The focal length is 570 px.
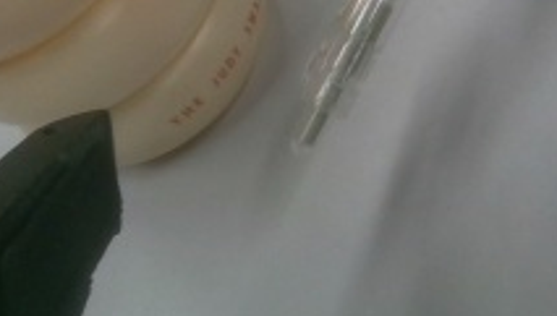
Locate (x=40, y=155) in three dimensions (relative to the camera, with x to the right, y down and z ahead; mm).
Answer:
(-34, 0, 82)

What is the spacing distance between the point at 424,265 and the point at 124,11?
0.103 metres

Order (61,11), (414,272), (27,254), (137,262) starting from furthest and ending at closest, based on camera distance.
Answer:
1. (137,262)
2. (414,272)
3. (61,11)
4. (27,254)

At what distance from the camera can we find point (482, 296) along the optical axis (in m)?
0.145

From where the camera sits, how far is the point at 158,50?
0.157 m

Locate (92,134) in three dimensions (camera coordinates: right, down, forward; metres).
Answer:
(-0.029, -0.004, 0.089)

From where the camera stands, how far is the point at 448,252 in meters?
0.152

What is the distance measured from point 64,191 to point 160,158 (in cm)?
12.2

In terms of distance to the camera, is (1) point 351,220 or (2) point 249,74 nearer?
(1) point 351,220

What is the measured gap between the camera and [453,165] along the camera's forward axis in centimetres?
16.0

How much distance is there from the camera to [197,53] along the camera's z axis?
0.557ft

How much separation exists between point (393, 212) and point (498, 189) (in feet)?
0.095

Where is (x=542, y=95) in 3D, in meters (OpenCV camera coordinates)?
(0.075, -0.018, 0.157)

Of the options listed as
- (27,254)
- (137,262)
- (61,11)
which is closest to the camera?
(27,254)

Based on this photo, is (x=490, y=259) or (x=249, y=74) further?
(x=249, y=74)

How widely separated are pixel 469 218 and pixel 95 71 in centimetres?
10.7

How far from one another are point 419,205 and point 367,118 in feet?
0.105

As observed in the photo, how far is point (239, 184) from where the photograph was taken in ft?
0.604

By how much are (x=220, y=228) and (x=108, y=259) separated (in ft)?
0.136

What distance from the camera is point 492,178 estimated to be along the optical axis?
0.154m

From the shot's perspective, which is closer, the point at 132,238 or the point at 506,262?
the point at 506,262

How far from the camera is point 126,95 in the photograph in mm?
163

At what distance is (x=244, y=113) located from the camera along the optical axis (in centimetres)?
19.4
